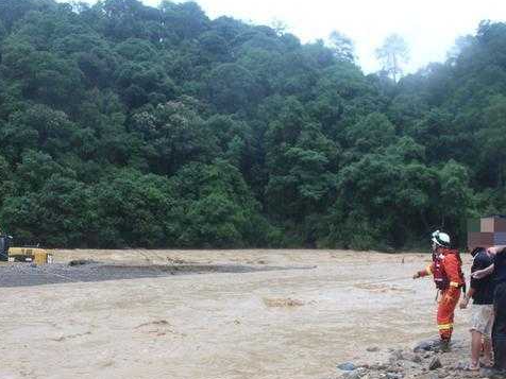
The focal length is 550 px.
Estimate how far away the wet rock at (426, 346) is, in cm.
783.2
